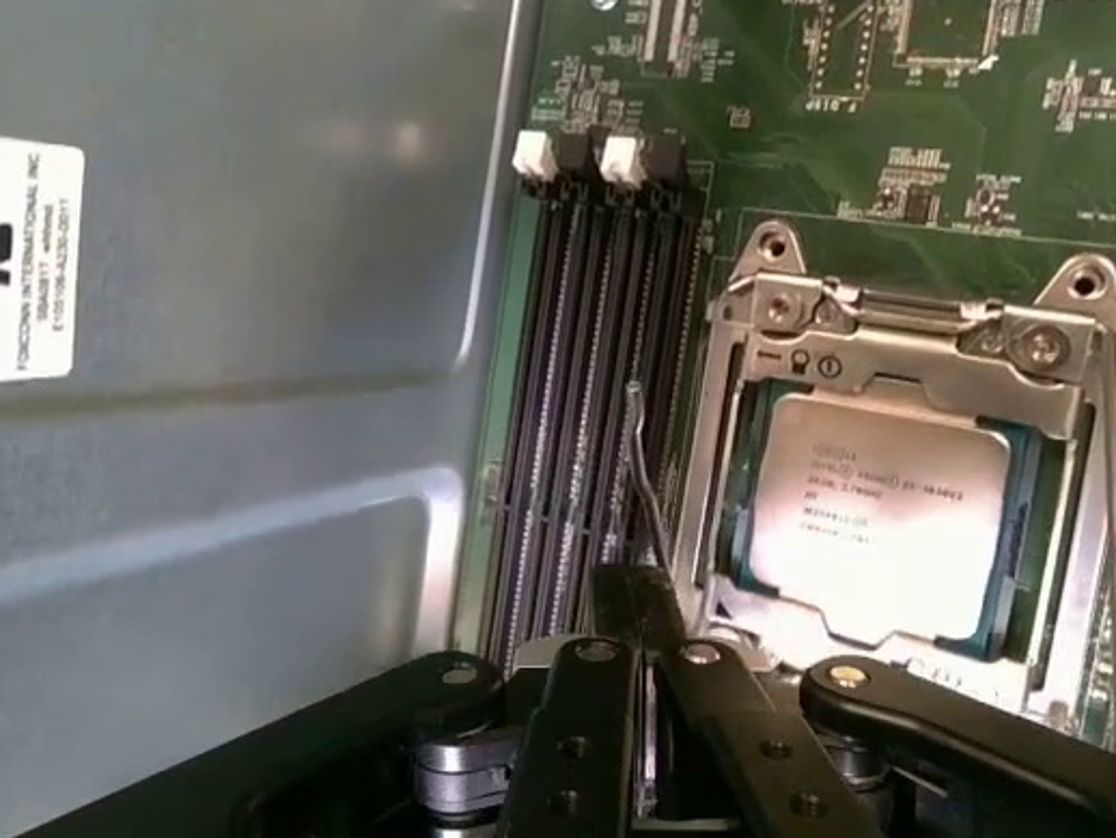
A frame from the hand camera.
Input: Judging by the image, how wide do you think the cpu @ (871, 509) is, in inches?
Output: 1.7 in.
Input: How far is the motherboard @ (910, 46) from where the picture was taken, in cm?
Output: 16.0 cm.
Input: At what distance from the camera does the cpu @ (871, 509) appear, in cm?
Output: 15.6 cm.
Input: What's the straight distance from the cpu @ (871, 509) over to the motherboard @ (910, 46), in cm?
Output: 8.7 cm.
